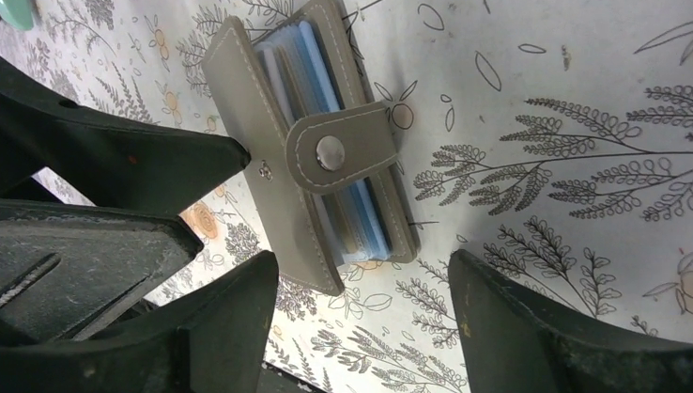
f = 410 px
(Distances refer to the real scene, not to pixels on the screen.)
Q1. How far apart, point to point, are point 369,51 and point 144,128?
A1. It comes to 9.8cm.

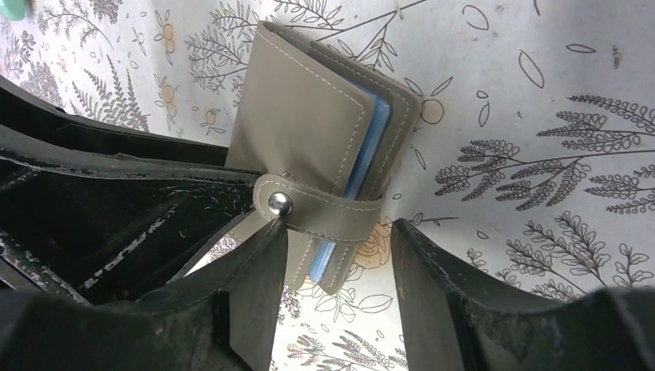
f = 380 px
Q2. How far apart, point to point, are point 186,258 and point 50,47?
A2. It comes to 29.6cm.

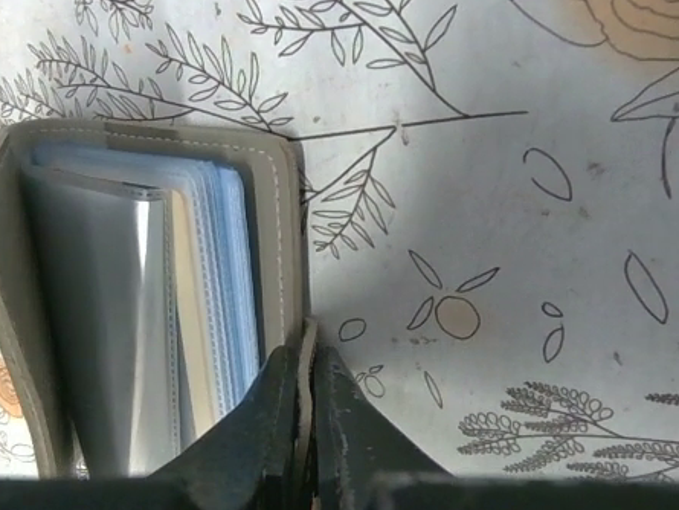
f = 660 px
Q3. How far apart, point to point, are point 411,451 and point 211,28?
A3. It comes to 9.9cm.

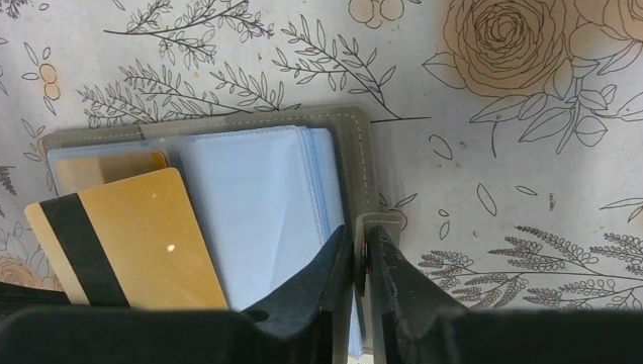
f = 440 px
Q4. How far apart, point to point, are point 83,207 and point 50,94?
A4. It comes to 7.7cm.

